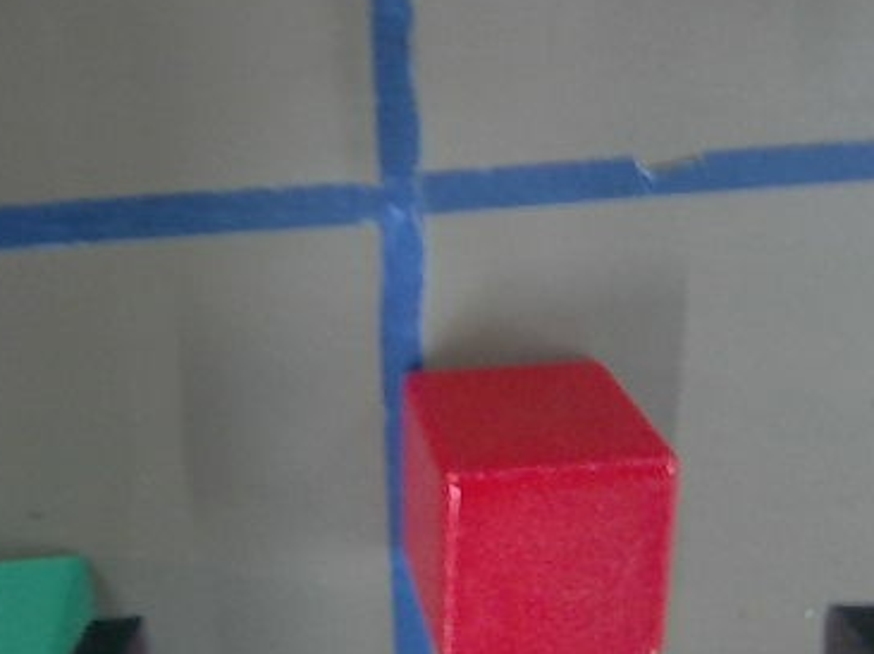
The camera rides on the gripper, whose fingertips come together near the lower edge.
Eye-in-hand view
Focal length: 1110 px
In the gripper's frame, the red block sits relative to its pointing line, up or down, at 0.3 cm up.
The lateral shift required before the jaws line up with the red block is 1.7 cm right.
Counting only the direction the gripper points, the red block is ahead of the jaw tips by 5.9 cm.
